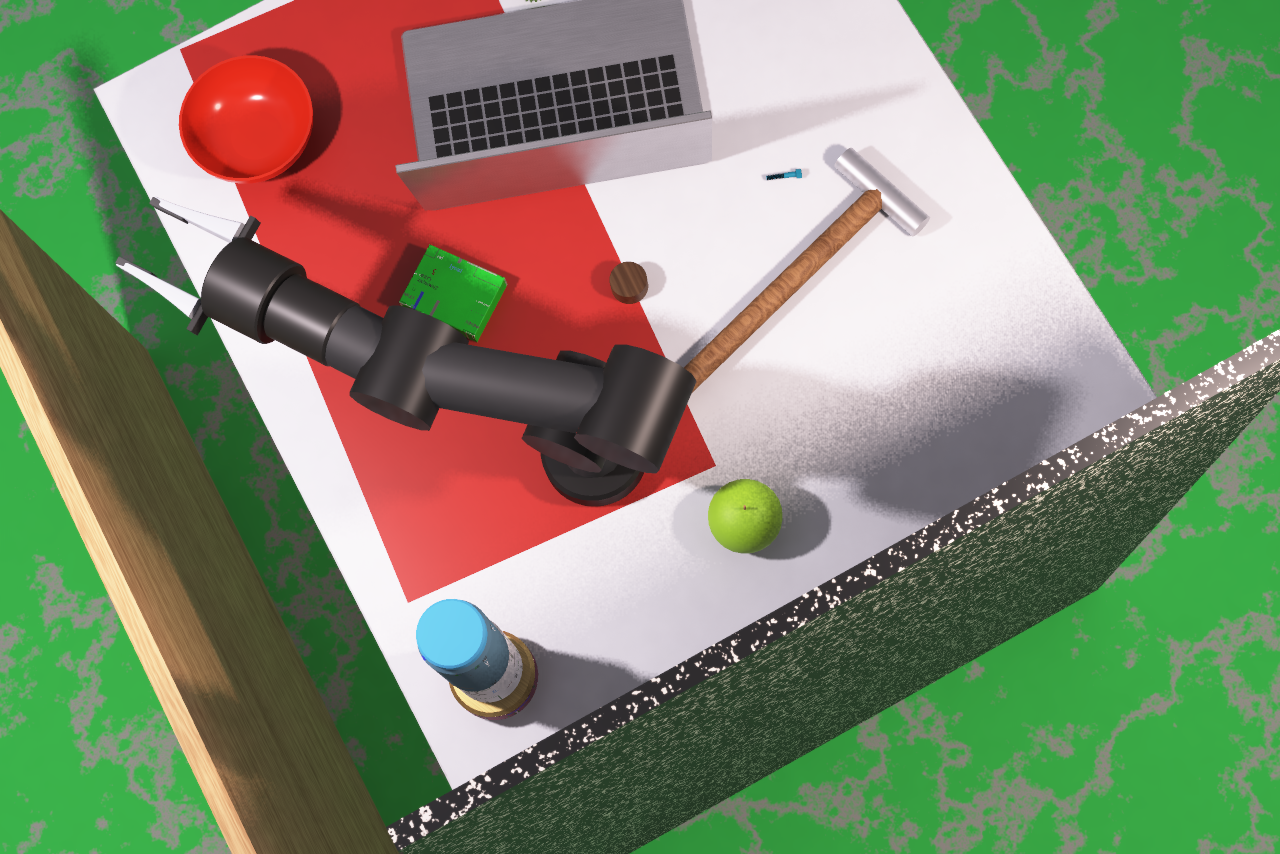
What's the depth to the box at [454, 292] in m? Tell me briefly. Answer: 2.01 meters.
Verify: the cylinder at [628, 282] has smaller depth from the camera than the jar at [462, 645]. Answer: nope
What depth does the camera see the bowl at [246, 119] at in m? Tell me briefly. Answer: That's 2.09 meters.
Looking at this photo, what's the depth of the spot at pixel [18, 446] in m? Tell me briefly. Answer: I'd say 2.77 meters.
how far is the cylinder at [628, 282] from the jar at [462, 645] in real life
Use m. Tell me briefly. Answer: Somewhere around 0.51 meters.
